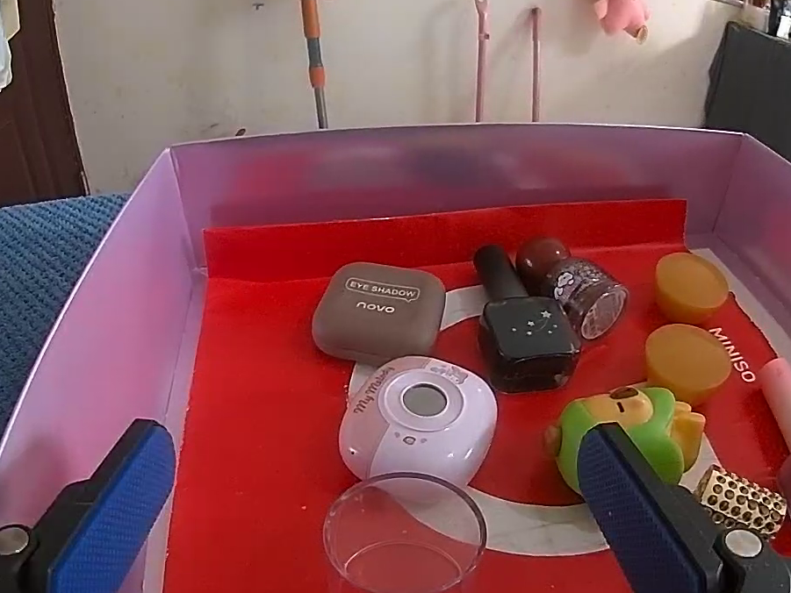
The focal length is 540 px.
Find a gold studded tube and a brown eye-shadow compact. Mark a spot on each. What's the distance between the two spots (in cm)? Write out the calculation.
Gold studded tube: pixel (738, 500), depth ≈ 12.8 cm
Brown eye-shadow compact: pixel (378, 307), depth ≈ 21.0 cm
Gap across the image ≈ 12.3 cm
Depth gap = 21.0 - 12.8 = 8.2 cm
Total distance = √(gap across the image² + depth gap²) = √(12.3² + 8.2²) = 14.8 cm
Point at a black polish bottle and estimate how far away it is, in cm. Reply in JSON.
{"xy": [523, 333], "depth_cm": 19.6}
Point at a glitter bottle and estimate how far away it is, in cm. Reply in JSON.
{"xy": [580, 289], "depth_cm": 20.9}
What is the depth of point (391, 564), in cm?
14.0
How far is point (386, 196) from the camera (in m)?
0.249
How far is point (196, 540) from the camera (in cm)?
14.6
